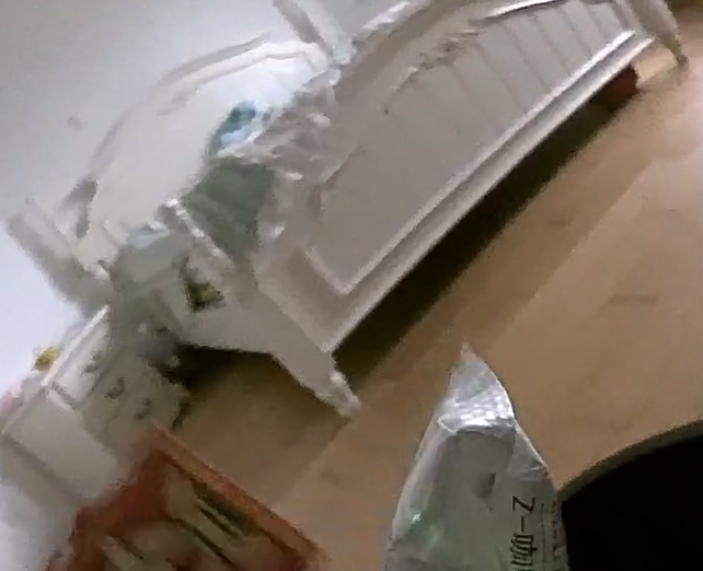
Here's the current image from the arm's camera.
Looking at point (x=405, y=326) and point (x=69, y=6), the one further back is point (x=69, y=6).
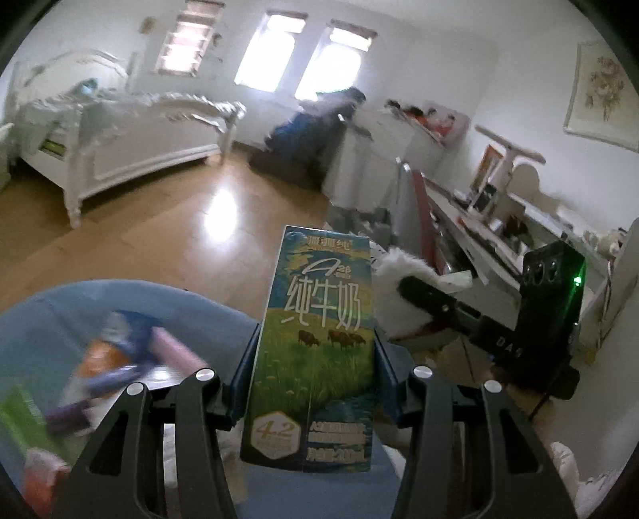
Looking at point (x=341, y=73) and point (x=471, y=125), the one further back is point (x=341, y=73).
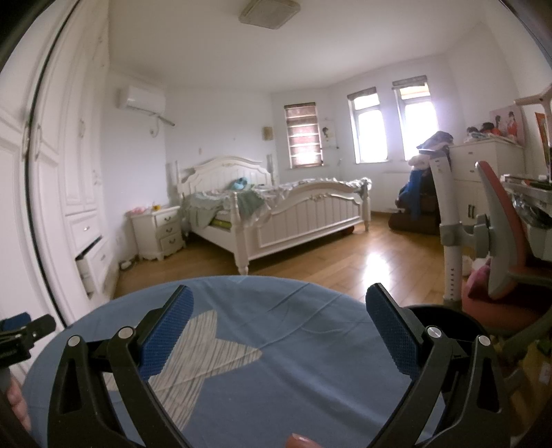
Looking at point (x=218, y=219) and point (x=282, y=65), the one further back is point (x=282, y=65).
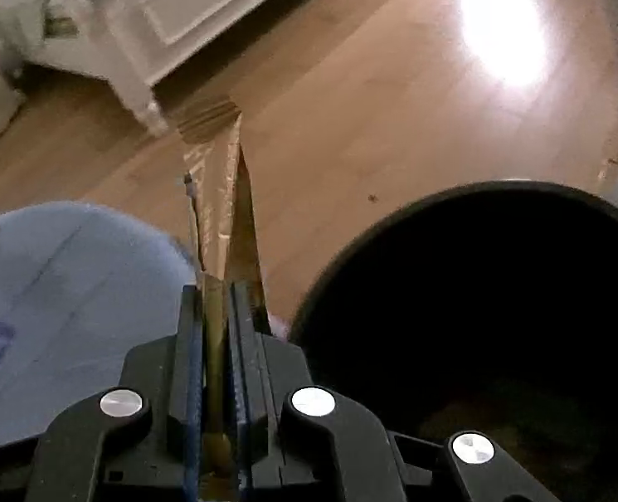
Looking at point (x=53, y=445) and point (x=445, y=29), the one further back is point (x=445, y=29).
